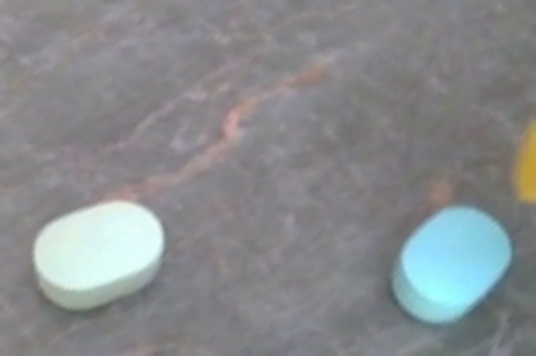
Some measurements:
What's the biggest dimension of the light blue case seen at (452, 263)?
2.4 in
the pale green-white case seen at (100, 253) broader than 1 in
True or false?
true
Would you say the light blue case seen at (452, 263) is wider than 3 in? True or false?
false
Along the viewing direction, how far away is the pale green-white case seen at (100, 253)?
14.1 in
